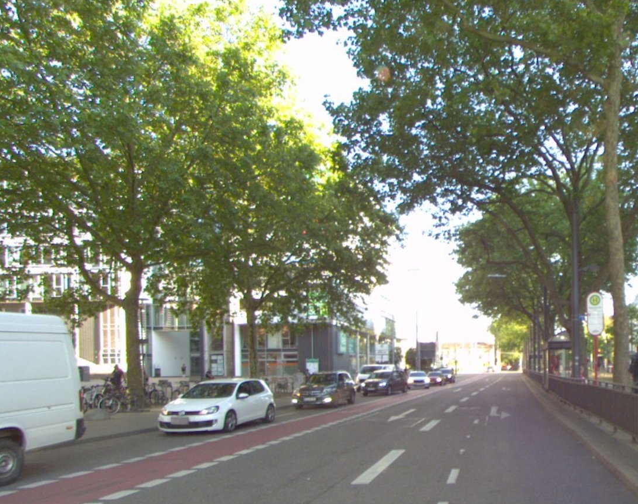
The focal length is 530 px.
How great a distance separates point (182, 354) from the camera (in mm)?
78345

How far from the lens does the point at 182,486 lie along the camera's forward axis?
334 inches

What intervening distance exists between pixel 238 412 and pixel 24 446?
6662 millimetres

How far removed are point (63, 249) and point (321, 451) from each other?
18.4 meters

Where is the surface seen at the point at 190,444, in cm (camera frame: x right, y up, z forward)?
(-301, -466, 1368)

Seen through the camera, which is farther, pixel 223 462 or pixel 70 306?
pixel 70 306

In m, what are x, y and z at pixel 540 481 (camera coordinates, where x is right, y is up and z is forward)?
(3.00, -3.13, 6.55)

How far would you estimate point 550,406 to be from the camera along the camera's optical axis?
17242 mm

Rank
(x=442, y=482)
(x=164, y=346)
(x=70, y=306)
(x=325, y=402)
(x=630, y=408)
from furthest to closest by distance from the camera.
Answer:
(x=164, y=346), (x=70, y=306), (x=325, y=402), (x=630, y=408), (x=442, y=482)

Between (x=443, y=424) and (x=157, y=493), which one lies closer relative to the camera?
(x=157, y=493)

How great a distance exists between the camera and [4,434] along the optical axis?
910 cm

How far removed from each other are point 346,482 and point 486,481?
2.10m

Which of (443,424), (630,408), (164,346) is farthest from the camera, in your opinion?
(164,346)

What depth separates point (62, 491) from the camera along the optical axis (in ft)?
29.1

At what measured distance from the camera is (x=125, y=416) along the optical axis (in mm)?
21436

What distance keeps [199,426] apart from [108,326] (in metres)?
60.5

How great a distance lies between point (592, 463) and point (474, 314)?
37.1 metres

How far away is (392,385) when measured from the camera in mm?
33191

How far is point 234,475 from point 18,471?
2.97m

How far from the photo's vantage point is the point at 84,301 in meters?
29.8

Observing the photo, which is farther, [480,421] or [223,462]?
[480,421]

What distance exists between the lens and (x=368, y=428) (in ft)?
49.2

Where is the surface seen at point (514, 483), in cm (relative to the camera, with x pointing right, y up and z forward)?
(263, -315, 662)
